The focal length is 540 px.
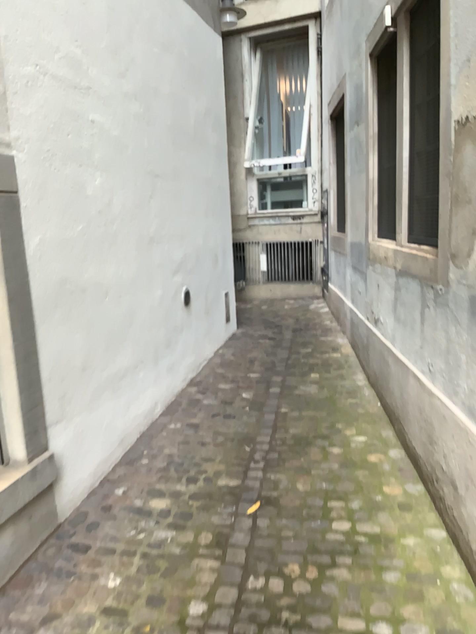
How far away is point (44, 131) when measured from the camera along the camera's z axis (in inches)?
96.3

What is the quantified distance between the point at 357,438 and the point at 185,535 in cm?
125

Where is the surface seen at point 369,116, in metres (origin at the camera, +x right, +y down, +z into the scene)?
(0.93, -1.37, 3.78)

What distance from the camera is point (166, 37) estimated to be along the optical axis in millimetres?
3896

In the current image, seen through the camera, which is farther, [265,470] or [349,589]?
[265,470]

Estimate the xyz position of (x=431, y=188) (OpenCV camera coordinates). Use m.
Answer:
(0.97, -0.61, 2.66)

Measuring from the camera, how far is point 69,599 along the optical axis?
6.77 feet

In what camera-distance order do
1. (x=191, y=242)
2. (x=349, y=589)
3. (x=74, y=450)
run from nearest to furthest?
(x=349, y=589), (x=74, y=450), (x=191, y=242)

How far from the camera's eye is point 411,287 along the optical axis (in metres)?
2.80

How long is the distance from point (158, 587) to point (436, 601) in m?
1.06

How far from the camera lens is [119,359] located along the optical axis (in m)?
3.16

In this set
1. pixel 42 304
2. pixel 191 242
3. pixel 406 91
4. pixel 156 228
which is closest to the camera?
pixel 42 304

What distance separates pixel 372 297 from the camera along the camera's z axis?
3881 millimetres

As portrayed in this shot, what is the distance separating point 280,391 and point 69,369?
1.80 meters

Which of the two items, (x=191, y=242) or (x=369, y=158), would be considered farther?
(x=191, y=242)

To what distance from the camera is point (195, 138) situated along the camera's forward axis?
457 cm

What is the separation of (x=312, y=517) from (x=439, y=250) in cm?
135

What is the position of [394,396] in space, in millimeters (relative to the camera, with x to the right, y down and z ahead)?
(946, 519, 3219)

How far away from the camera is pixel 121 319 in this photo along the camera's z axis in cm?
319

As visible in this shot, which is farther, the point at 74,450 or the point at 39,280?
the point at 74,450

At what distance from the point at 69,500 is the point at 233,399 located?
1537mm

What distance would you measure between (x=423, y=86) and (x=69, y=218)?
6.32 ft

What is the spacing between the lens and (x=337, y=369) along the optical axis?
14.3 feet
